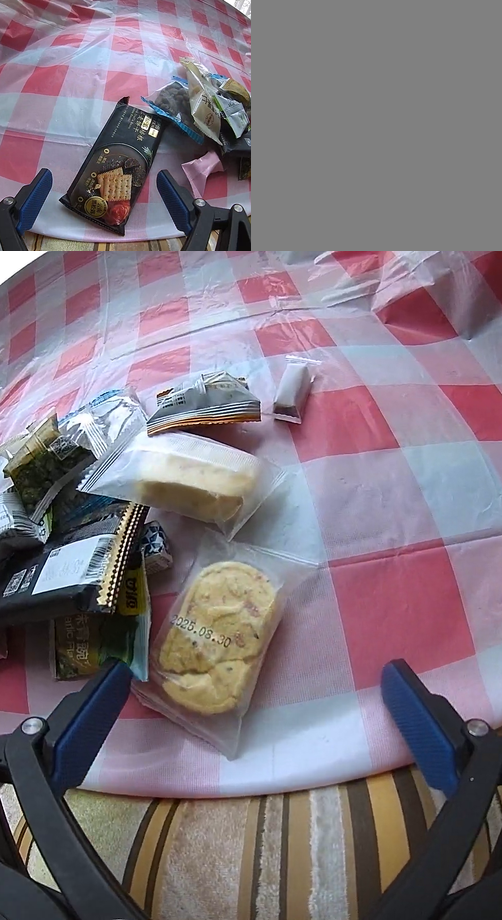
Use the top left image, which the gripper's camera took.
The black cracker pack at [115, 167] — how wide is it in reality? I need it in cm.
5.7 centimeters
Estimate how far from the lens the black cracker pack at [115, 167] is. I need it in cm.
12.8 centimeters
